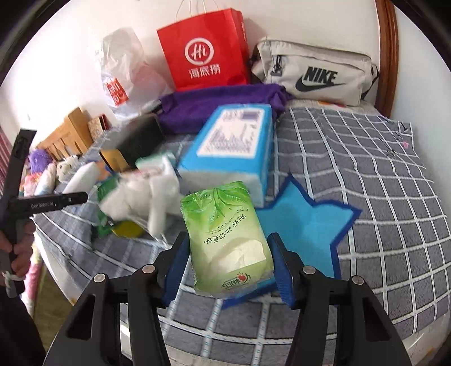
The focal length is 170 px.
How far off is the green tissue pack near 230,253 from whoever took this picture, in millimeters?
about 99 mm
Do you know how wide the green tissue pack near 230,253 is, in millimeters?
about 48 mm
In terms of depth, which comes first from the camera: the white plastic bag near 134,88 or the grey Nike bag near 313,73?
the grey Nike bag
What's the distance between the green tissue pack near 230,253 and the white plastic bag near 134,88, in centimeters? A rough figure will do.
about 53 cm
